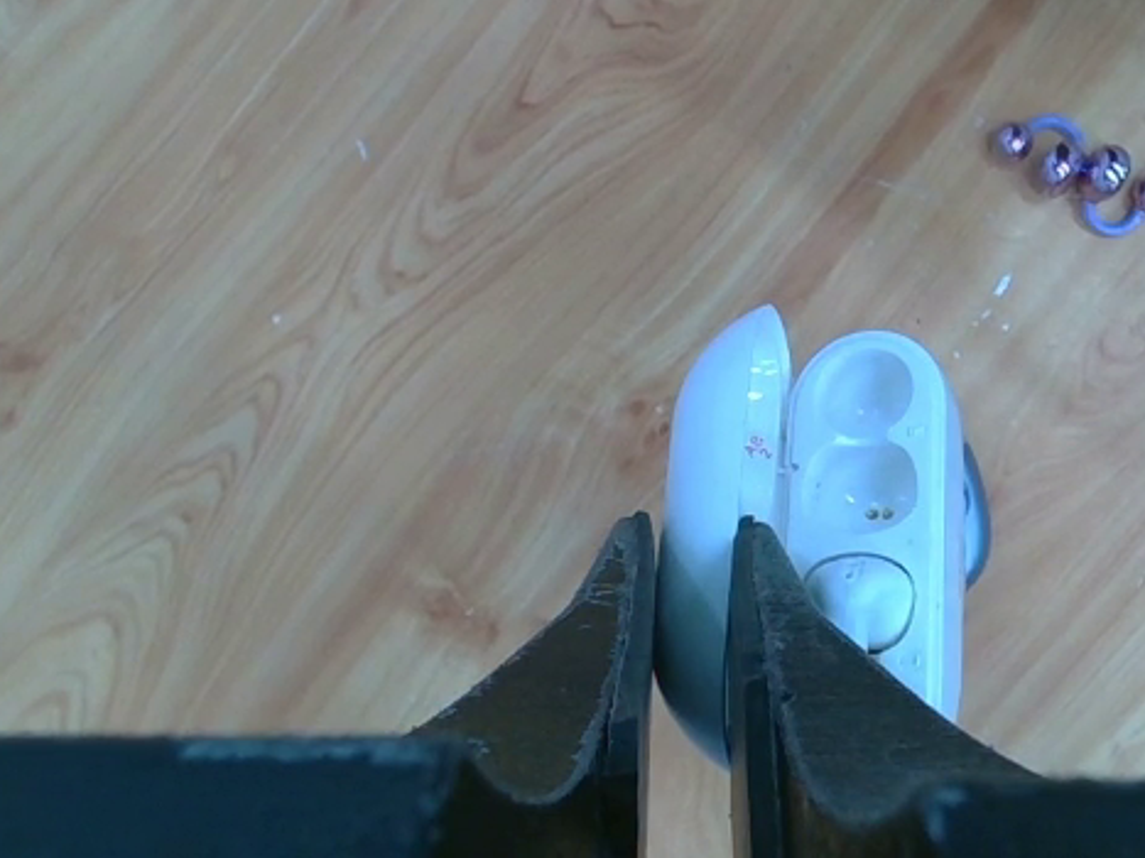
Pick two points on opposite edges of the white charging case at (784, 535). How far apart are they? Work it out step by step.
True size ≈ 4.3 cm
Edge pixels: (664, 531), (963, 541)
Size in pixels = √((963 - 664)² + (541 - 531)²) = 299 px
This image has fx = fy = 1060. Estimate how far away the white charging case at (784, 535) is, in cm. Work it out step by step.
Distance from the camera = focal length · true size / size in pixels = 1060 · 4.3 / 299 = 15.2 cm
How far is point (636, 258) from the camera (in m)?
0.353
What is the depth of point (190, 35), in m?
0.366
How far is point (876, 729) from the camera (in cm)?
8.0
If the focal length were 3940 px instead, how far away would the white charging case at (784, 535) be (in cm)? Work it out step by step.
Distance from the camera = focal length · true size / size in pixels = 3940 · 4.3 / 299 = 56.7 cm
